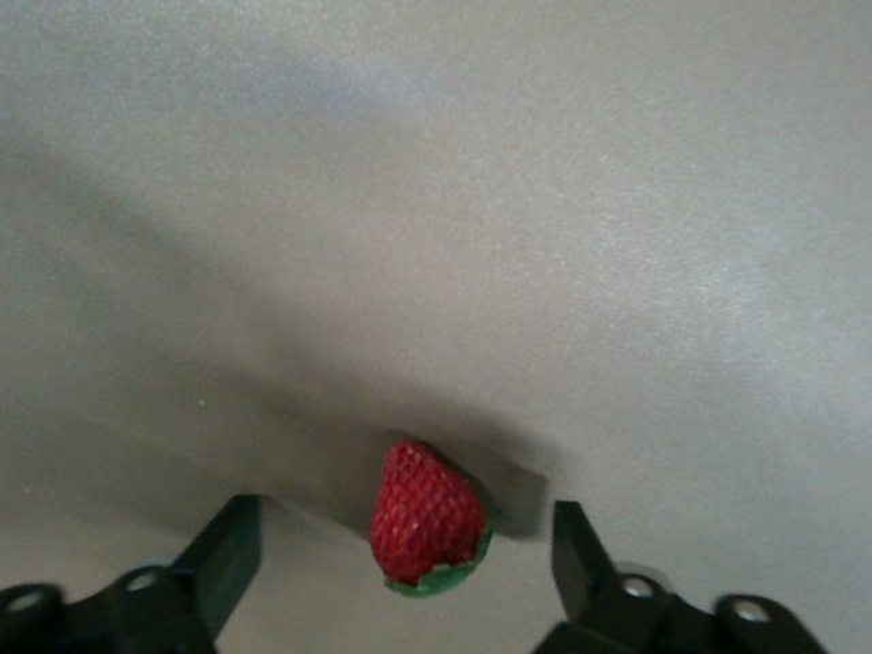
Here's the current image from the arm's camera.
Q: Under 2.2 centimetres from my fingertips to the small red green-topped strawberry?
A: no
